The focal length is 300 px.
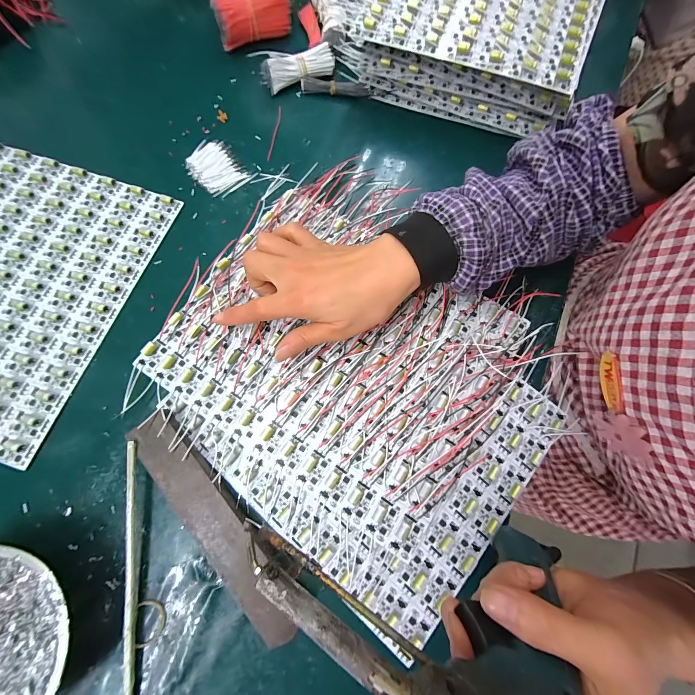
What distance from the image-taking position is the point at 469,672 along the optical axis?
137 mm

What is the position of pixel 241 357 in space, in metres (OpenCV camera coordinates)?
(-0.097, 0.009, 0.278)

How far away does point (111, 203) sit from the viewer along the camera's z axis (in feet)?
1.073

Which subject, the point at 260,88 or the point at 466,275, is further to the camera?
the point at 260,88

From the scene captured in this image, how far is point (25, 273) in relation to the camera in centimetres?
29.9

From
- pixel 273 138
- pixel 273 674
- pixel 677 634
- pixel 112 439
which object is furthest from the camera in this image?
pixel 273 138

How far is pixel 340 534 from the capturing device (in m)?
0.249

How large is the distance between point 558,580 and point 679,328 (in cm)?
17.5

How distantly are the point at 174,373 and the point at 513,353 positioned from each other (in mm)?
309

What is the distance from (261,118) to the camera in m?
0.377

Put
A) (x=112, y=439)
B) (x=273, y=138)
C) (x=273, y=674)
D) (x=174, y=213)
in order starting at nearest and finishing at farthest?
(x=273, y=674) → (x=112, y=439) → (x=174, y=213) → (x=273, y=138)

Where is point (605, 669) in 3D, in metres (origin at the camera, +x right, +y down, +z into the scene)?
(0.121, 0.152, 0.142)

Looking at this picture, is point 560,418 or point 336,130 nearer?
point 560,418

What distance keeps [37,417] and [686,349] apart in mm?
466

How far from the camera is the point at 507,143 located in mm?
363

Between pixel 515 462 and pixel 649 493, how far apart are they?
8.4 cm

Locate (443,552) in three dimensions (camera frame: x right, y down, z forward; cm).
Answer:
(7.8, 16.8, 24.7)

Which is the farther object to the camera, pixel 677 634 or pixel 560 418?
pixel 560 418

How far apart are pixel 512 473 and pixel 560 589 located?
83 mm

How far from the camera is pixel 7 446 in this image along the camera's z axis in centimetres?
25.5

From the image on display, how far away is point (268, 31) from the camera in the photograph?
1.313 feet

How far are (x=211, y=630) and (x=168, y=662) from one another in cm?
3.3

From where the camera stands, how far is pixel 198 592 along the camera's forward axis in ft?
0.767
